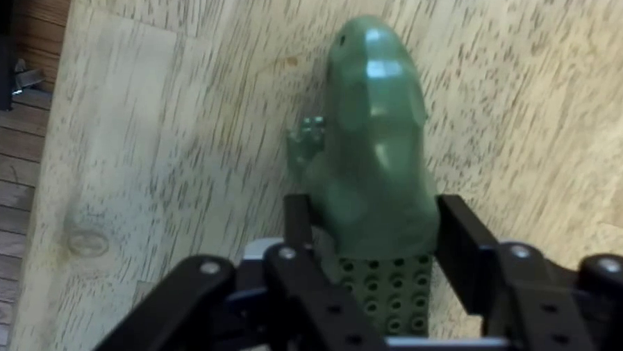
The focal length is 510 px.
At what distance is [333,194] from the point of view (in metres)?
0.152

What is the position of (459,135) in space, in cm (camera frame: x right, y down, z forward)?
(6.0, -1.6, 21.0)

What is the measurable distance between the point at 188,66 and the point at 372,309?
0.104m

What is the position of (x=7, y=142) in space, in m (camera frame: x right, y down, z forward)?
(-0.617, -0.066, 0.998)

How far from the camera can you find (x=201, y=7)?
0.173 m

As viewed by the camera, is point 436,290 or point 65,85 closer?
point 65,85

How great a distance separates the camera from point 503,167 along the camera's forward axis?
220 mm

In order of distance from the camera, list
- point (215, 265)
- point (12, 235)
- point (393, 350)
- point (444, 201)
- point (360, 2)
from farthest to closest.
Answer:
point (12, 235), point (360, 2), point (444, 201), point (215, 265), point (393, 350)

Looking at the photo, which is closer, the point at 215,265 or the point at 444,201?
the point at 215,265

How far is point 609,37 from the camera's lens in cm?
21.0

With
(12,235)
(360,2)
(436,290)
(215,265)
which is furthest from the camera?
(12,235)

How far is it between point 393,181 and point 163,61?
0.092m

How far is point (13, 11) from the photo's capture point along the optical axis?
0.839m

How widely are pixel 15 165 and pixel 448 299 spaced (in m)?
1.033

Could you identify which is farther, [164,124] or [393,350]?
[164,124]

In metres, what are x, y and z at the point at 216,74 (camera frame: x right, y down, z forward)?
(-0.034, -0.036, 0.181)

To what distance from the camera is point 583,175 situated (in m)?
0.230

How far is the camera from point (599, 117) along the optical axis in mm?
221

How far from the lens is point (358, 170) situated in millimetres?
146

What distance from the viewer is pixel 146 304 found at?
0.104m

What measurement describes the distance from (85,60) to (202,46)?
0.134 feet

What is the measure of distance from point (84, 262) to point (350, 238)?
4.35 inches

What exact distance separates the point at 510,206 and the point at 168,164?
0.146m
